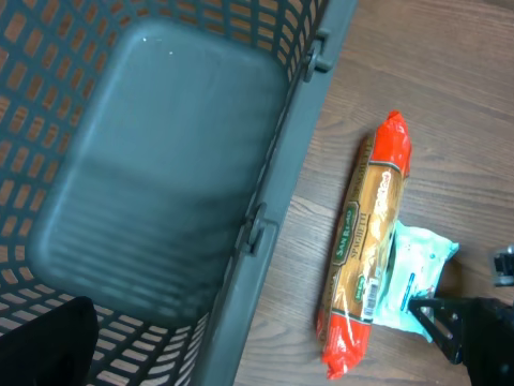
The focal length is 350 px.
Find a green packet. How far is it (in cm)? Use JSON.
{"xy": [421, 251], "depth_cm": 42.3}
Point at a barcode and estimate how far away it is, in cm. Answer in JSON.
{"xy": [374, 284], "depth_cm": 39.0}
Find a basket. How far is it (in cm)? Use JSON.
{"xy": [126, 110], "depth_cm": 44.1}
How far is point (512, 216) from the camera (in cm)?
46.9
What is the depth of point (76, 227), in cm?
41.7
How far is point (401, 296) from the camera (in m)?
0.41
